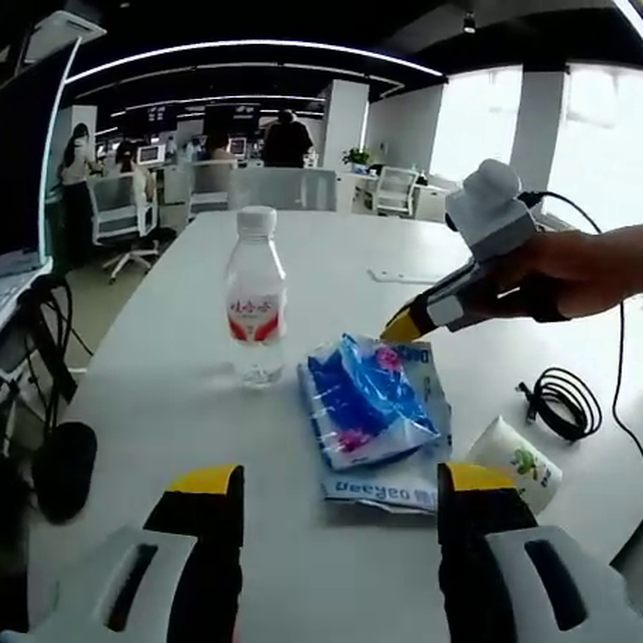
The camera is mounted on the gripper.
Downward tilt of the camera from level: 32°
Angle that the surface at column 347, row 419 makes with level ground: 28°
